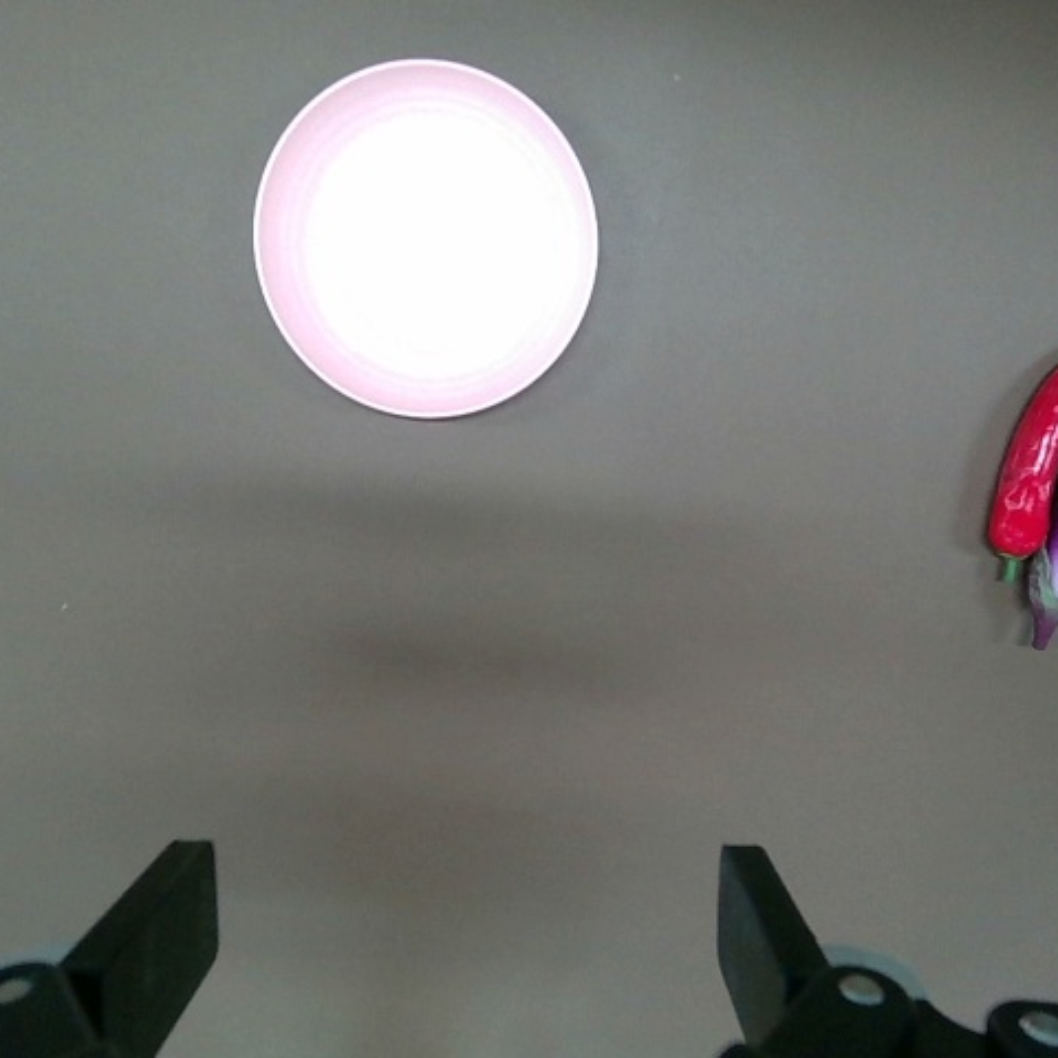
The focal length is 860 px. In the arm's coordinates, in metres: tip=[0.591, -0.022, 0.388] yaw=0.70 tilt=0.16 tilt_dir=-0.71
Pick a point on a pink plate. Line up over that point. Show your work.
Pink plate: at (426, 214)
Where the gripper would land: (492, 486)
Error right in the picture ≈ -0.035 m
Error up in the picture ≈ 0.164 m
Picture right, in the arm's axes = (cos(yaw), sin(yaw)) = (cos(0.70), sin(0.70)) = (0.765, 0.644)
Picture up, in the arm's axes = (-sin(yaw), cos(yaw)) = (-0.644, 0.765)
Move = error right * picture right + error up * picture up = -0.035 * (0.765, 0.644) + 0.164 * (-0.644, 0.765) = (-0.132, 0.103) m
New position = tip + move = (0.591, -0.022) + (-0.132, 0.103) = (0.459, 0.081) m
Distance to move = sqrt((-0.132)^2 + 0.103^2) = 0.167 m
Lined up before moving (within 0.02 m)? 0.167 >= 0.02, so no
